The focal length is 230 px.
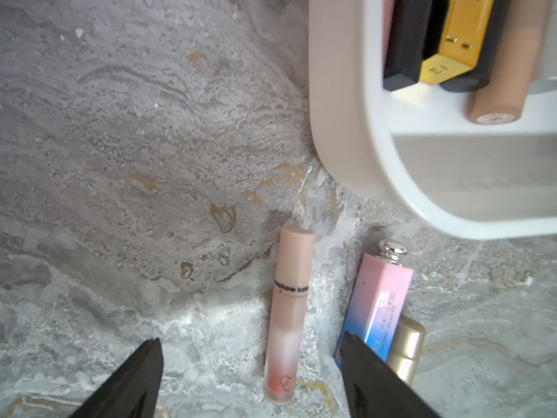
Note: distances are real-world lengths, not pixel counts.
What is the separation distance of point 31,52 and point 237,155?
9.8cm

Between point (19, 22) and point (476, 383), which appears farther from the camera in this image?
point (476, 383)

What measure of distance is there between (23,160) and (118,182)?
41mm

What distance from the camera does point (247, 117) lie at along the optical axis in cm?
12.1

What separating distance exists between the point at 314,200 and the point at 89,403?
12.0 cm

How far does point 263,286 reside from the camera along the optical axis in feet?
0.439

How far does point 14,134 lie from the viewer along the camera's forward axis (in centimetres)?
9.1

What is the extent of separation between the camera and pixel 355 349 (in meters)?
0.085

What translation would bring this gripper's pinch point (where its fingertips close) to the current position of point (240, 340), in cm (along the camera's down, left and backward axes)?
(1.9, 1.1, -4.0)

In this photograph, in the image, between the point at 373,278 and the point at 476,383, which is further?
the point at 476,383

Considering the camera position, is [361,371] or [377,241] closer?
[361,371]

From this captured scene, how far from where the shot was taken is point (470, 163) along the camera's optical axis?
0.162 m

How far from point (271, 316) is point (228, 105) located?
4.24 inches

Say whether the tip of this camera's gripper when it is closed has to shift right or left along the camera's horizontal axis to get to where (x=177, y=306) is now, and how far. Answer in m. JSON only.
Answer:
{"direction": "left", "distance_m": 0.044}

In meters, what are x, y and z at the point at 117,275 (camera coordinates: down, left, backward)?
(0.032, 0.082, -0.110)

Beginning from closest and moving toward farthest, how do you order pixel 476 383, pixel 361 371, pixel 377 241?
pixel 361 371 → pixel 377 241 → pixel 476 383

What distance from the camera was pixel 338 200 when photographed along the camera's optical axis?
0.141 m

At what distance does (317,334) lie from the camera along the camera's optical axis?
14.8cm

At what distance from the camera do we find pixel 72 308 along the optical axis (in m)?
0.105

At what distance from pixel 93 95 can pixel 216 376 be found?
152 millimetres

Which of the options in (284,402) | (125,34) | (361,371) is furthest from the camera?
(284,402)

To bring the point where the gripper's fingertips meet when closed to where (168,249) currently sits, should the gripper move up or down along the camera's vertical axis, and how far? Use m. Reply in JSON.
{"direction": "up", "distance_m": 0.032}

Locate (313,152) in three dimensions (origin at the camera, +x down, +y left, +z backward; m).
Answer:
(-0.029, -0.018, -0.133)

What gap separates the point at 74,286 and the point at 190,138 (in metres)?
0.090

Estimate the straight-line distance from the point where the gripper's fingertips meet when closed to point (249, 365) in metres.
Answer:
0.056

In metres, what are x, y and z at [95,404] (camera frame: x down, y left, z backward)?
(0.048, 0.048, -0.055)

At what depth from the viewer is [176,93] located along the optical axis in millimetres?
110
